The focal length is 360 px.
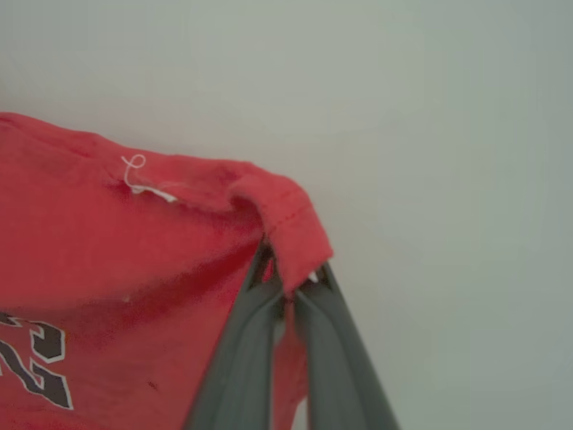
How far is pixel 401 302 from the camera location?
22.9cm

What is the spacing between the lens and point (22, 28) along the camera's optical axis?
20.9 centimetres

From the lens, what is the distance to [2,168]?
0.19 m

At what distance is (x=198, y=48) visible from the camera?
0.19 metres

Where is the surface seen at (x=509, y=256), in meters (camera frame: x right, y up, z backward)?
(0.126, -0.023, -0.201)

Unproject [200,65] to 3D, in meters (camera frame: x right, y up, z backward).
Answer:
(-0.047, 0.083, -0.195)

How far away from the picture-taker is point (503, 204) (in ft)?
0.62

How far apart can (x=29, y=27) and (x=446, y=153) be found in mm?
252

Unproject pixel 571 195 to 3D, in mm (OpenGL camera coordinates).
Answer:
(146, 10, -180)

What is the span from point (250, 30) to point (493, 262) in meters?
0.18

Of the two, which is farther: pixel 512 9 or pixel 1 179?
pixel 1 179

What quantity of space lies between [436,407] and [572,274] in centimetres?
13.6

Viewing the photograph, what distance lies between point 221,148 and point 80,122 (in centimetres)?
9.7

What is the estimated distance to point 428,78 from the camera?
17.3 centimetres

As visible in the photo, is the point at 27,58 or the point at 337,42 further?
the point at 27,58

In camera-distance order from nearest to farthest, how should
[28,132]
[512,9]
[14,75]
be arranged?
[512,9] < [28,132] < [14,75]

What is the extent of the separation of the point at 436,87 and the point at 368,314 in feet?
0.48

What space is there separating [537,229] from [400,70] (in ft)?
0.37

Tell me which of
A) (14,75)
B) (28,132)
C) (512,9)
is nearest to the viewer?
(512,9)

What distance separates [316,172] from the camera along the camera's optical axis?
0.20 m

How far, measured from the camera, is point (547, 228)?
190 millimetres

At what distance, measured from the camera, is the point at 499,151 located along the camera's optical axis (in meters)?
0.18

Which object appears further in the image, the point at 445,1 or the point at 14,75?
the point at 14,75
